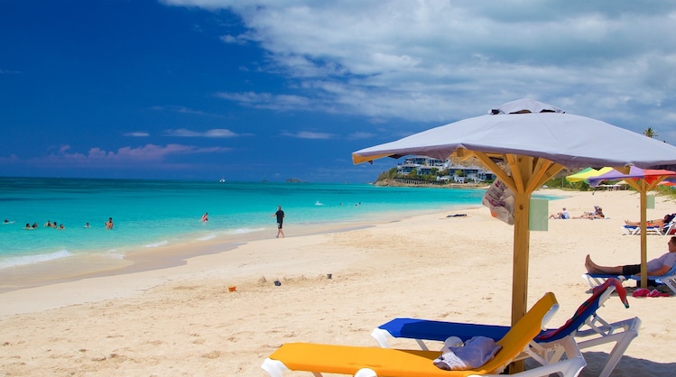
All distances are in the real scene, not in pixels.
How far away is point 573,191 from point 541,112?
241 ft

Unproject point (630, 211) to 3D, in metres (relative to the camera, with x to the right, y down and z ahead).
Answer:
(15.70, 1.24, 28.69)

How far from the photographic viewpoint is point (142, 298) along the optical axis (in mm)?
9363

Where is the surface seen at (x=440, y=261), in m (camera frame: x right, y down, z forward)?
(2.44, 1.72, 12.86)

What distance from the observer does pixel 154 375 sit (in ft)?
16.2

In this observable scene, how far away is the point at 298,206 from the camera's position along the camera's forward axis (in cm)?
4860

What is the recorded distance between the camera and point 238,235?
2280cm

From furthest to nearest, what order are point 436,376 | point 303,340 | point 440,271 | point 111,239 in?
point 111,239 → point 440,271 → point 303,340 → point 436,376

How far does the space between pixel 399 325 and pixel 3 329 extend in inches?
210

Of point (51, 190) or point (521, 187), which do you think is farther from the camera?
point (51, 190)

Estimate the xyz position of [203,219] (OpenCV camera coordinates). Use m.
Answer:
(-6.97, 1.63, 29.07)

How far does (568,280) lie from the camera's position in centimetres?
919

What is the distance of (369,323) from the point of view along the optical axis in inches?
257

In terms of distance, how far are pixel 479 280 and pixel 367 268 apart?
3.20 metres

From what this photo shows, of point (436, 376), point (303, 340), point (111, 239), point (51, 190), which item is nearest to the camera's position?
point (436, 376)

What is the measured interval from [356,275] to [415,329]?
648cm

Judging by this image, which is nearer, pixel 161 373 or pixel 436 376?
pixel 436 376

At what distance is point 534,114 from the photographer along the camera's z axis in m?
4.22

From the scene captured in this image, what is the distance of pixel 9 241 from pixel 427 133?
19.7m

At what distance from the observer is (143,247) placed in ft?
60.9

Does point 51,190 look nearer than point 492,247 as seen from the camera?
No

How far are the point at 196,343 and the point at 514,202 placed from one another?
3.70 meters

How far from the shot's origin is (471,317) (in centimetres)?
675
